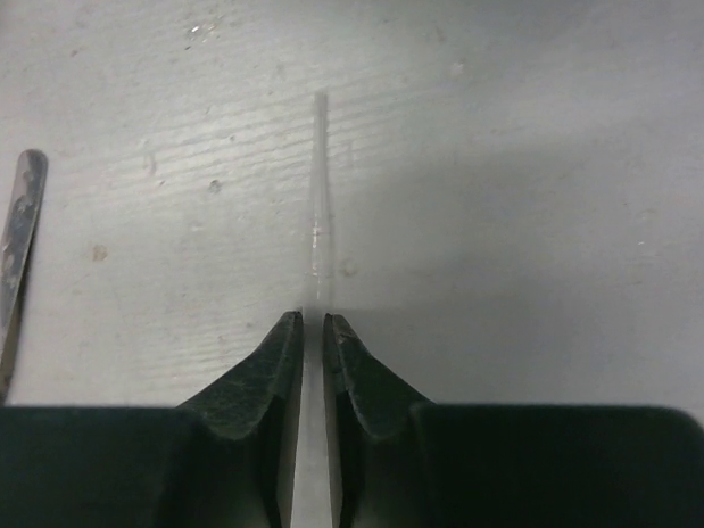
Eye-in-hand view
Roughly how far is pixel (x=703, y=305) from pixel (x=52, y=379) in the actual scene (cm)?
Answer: 20.2 cm
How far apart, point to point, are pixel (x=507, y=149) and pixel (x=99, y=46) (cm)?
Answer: 12.2 cm
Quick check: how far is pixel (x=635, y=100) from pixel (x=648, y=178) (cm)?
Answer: 2.2 cm
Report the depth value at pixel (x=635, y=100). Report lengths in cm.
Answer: 13.8 cm
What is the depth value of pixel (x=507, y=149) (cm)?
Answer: 14.1 cm
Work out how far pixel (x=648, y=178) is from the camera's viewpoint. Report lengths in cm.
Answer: 14.1 cm
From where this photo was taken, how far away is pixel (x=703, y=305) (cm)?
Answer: 14.6 cm
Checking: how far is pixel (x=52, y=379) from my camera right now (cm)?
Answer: 15.7 cm
